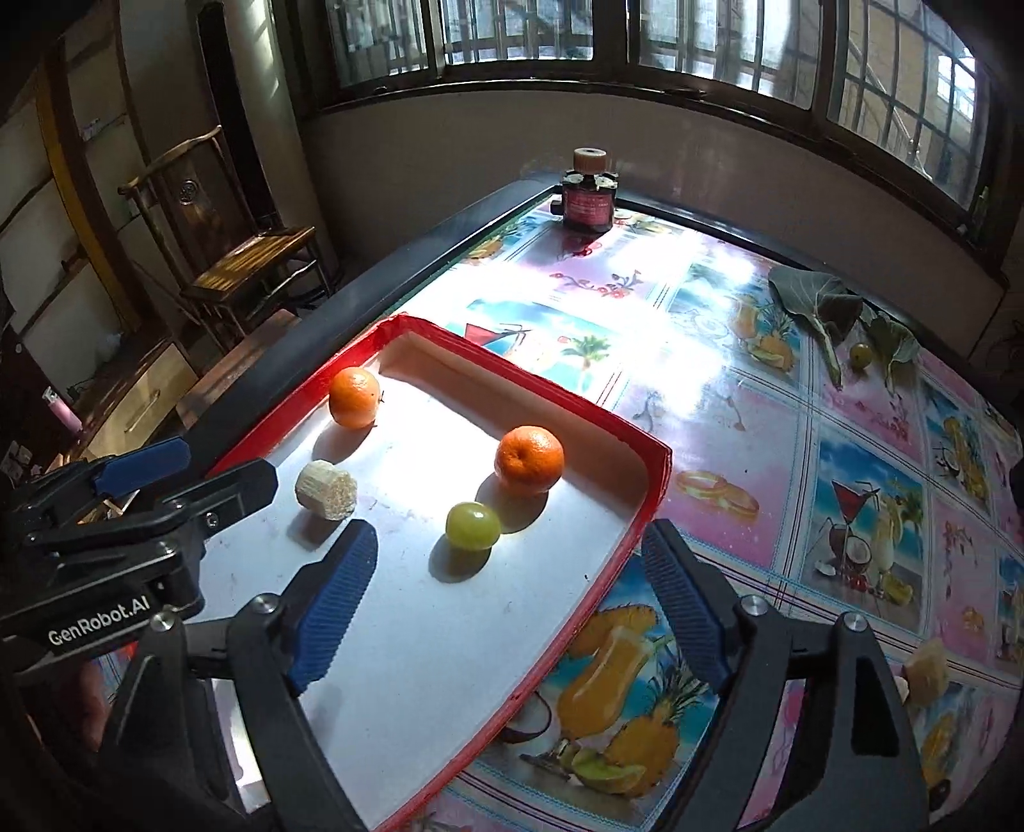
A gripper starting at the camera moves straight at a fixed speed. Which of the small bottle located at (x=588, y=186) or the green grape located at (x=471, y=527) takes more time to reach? the small bottle
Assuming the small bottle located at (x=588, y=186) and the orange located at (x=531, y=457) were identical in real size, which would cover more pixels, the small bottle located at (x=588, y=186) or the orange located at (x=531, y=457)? the orange
